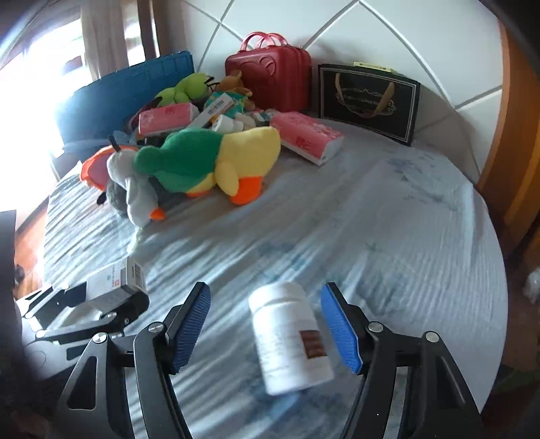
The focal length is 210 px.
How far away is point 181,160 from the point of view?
22.6cm

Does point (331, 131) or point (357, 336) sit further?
point (331, 131)

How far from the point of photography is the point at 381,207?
0.25 m

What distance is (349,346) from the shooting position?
0.228 ft

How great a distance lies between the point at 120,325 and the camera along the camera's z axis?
103 millimetres

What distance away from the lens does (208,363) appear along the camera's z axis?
0.14 metres

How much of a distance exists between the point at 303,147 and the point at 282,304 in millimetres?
276

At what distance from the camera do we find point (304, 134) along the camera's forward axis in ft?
1.03

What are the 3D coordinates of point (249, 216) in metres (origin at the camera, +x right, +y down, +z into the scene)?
(-0.020, -0.017, 0.256)

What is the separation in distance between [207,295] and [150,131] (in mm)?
373

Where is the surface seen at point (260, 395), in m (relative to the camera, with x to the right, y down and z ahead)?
(-0.004, 0.121, 0.118)

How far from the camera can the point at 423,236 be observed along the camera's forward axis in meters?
0.21

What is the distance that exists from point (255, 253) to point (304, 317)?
0.10 m

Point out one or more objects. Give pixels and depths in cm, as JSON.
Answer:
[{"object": "box", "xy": [114, 280], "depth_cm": 13.0}, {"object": "pill bottle", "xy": [290, 338], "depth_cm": 11.3}, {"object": "container", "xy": [128, 91], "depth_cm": 47.4}]

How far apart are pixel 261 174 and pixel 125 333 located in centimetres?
24.6

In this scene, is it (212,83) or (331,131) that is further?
(212,83)

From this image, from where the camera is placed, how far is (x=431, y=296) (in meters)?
0.15
